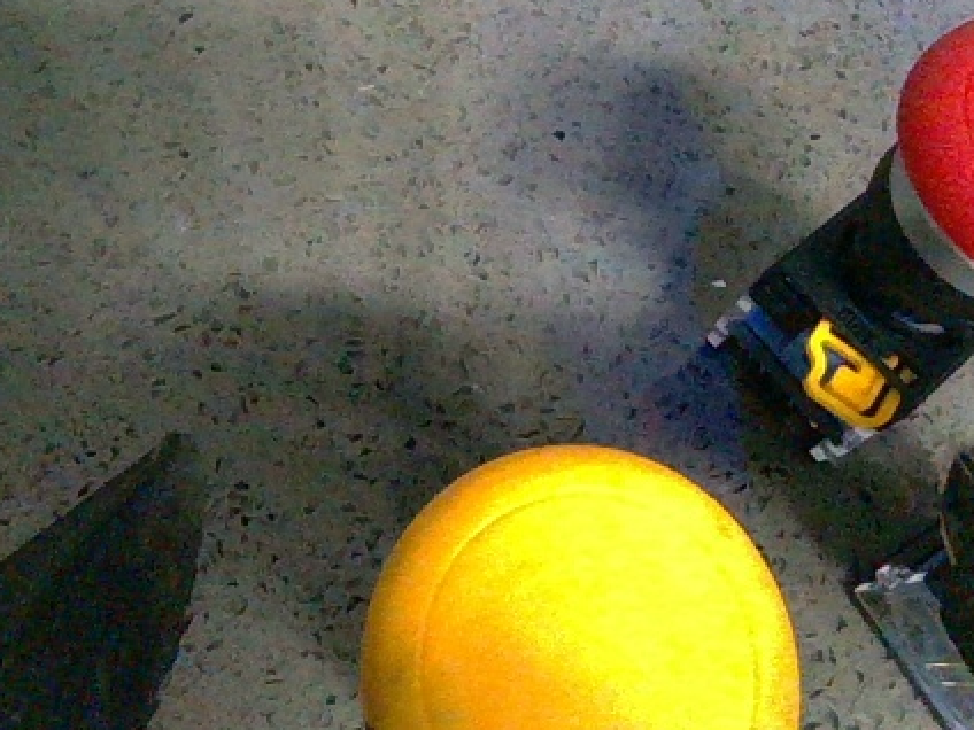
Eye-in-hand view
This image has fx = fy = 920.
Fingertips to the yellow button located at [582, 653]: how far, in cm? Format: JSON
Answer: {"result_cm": 2.9}
